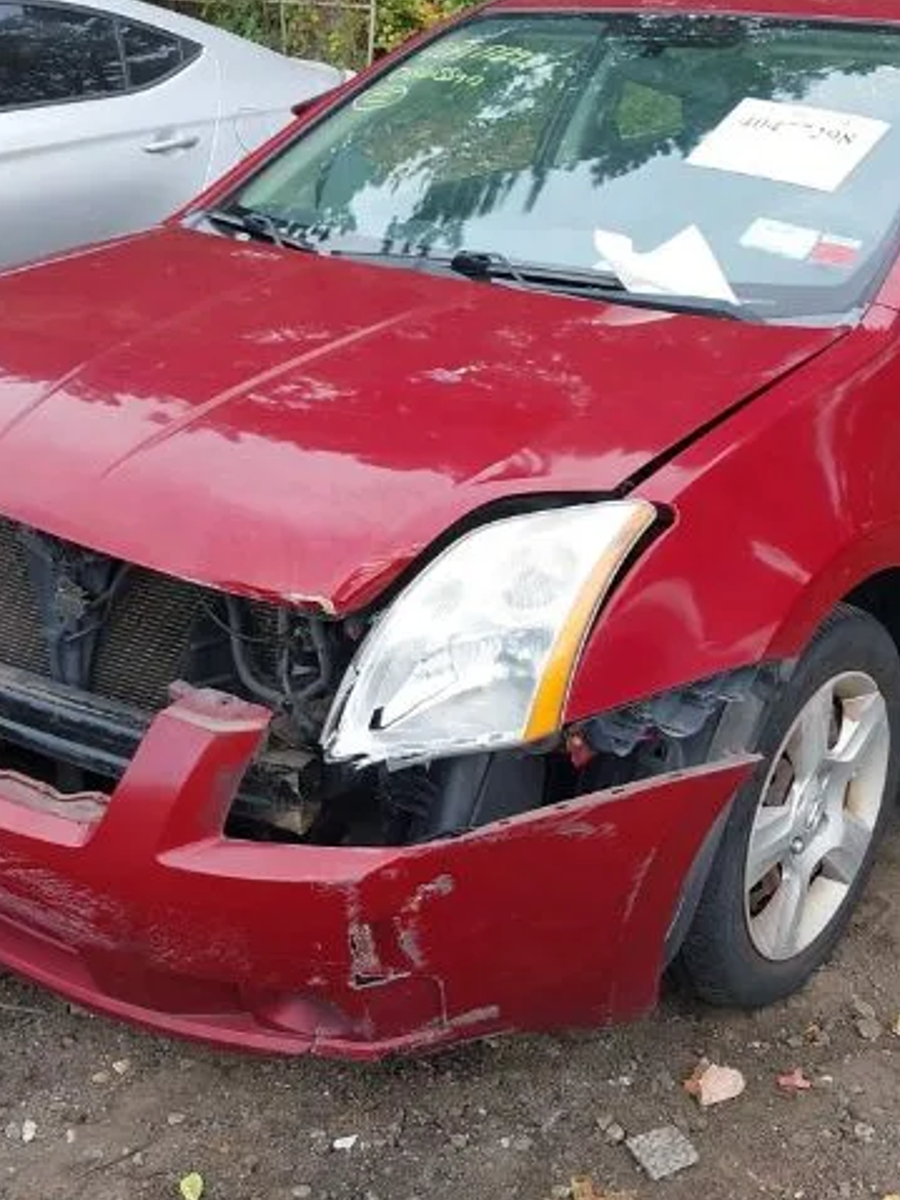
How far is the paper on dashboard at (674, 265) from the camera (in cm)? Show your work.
Endpoints: (592, 233), (738, 302)
True size ≈ 30.0 cm
Size in the image = sqrt((738 - 592)^2 + (302 - 233)^2) = 161 px
Focal length ≈ 1760 px
Distance = focal length * true size / size in the image = 1760 * 30.0 / 161 = 328.0 cm
